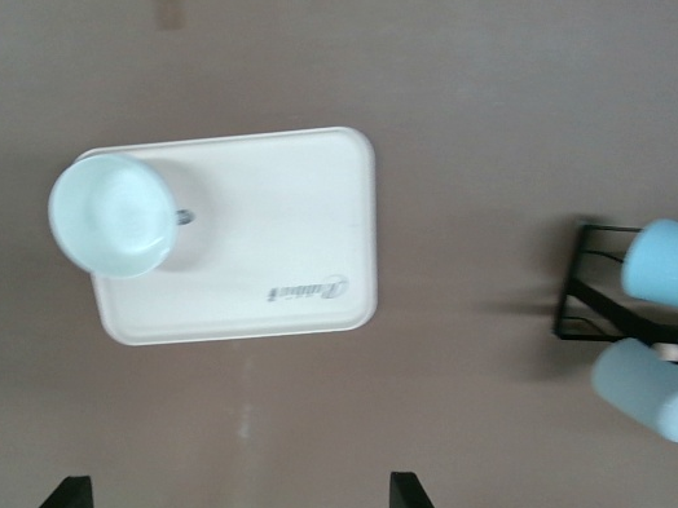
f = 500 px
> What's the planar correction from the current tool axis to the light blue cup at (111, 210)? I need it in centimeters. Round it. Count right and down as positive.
(-16, -12)
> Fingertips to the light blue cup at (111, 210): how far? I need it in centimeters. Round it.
41
